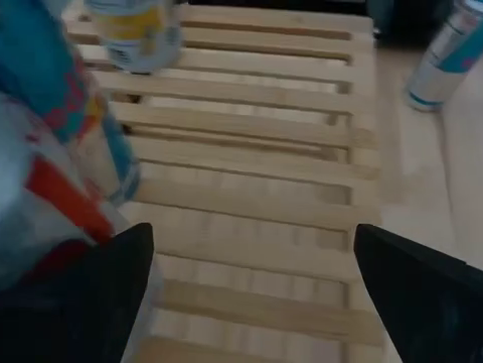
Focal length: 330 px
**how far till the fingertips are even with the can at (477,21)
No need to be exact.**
0.24 meters.

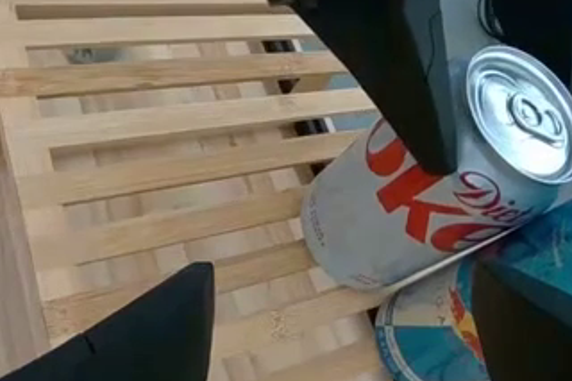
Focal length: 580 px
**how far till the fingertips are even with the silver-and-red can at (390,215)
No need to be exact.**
0.11 meters.

